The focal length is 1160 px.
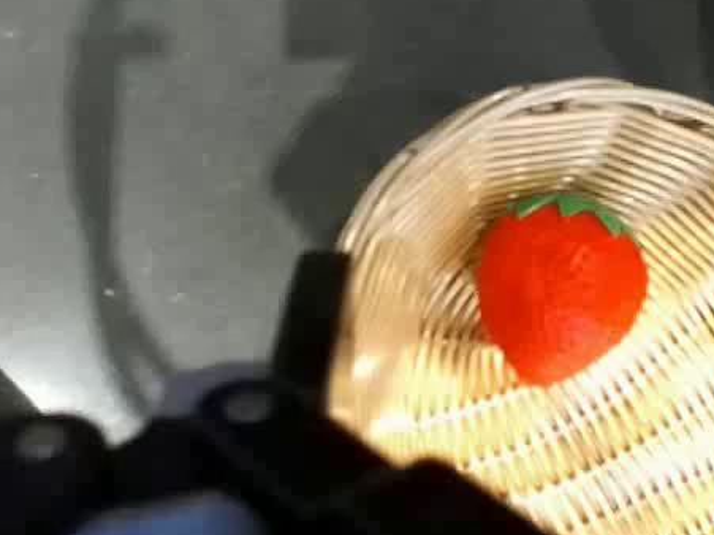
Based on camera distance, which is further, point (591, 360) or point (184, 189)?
point (184, 189)

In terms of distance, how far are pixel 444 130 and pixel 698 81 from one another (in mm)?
107

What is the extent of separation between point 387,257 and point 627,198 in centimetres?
7.1

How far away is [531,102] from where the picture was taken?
277mm

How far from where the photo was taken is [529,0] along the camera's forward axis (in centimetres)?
33.0

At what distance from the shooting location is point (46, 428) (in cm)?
11.2

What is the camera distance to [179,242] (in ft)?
1.07

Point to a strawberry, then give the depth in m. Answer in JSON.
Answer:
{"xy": [559, 288], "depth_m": 0.290}

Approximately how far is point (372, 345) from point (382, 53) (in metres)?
0.08

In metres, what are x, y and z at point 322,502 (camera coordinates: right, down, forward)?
(-0.003, 0.019, 0.097)

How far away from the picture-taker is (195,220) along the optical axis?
0.33 m

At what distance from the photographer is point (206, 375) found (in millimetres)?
332

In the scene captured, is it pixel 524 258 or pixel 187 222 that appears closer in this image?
pixel 524 258

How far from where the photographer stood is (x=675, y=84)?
0.34 metres

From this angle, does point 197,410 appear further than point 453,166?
No

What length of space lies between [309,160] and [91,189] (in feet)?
0.20

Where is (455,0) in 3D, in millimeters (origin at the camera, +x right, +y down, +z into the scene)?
(28, -77, 328)

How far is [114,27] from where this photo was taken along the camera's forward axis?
12.48 inches
